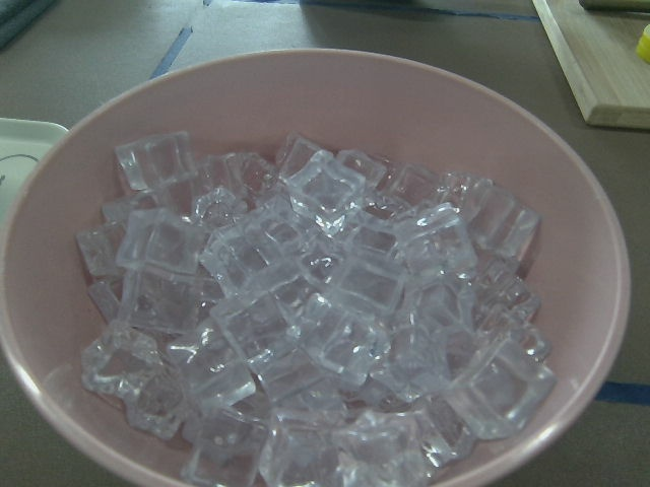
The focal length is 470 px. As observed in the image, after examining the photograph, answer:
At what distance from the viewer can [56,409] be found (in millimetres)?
119

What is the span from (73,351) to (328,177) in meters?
0.13

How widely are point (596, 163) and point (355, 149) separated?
0.18m

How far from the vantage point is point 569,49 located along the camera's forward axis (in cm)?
40.0

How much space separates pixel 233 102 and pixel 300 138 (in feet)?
0.12

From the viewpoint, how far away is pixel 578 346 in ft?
0.50

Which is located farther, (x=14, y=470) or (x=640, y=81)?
(x=640, y=81)

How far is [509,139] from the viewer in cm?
21.6

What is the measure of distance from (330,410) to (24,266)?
11.2cm

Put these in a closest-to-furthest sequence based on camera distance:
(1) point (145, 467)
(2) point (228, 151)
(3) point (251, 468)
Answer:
(1) point (145, 467) → (3) point (251, 468) → (2) point (228, 151)

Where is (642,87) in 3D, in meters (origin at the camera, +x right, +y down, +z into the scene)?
(0.243, -0.122, 0.360)

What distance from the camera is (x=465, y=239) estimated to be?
0.20m

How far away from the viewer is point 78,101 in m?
0.36

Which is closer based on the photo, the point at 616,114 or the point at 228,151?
the point at 228,151

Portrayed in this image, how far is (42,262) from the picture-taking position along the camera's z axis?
0.545 ft

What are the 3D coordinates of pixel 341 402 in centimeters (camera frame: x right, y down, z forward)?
(0.5, 5.3, 15.9)

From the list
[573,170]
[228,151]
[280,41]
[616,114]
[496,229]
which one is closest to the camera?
[573,170]

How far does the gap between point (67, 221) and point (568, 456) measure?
0.741 ft

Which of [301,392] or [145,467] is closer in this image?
[145,467]

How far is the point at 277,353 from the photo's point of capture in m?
0.17

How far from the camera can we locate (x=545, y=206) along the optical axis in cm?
20.0

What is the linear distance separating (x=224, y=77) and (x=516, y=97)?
0.25m

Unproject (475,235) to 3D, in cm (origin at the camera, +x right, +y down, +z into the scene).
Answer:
(6.9, -0.5, 21.6)
